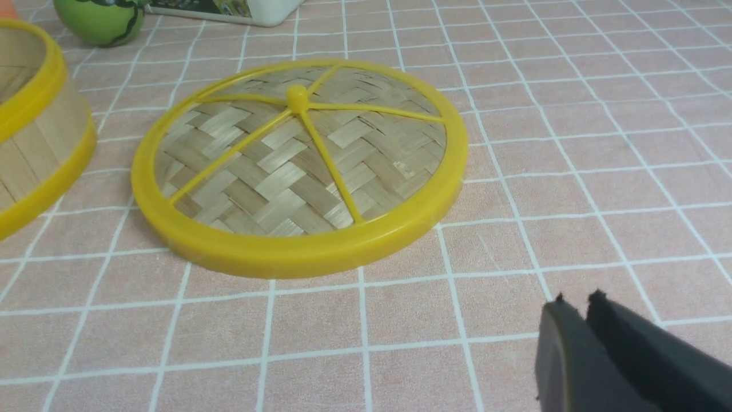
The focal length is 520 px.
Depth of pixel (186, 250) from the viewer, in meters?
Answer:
0.290 meters
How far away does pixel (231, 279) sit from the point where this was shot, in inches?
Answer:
11.3 inches
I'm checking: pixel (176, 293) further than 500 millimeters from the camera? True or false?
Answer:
False
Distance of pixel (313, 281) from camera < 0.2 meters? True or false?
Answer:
False
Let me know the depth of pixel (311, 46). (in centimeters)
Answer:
49.1 centimeters
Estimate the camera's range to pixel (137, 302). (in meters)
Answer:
0.278 meters
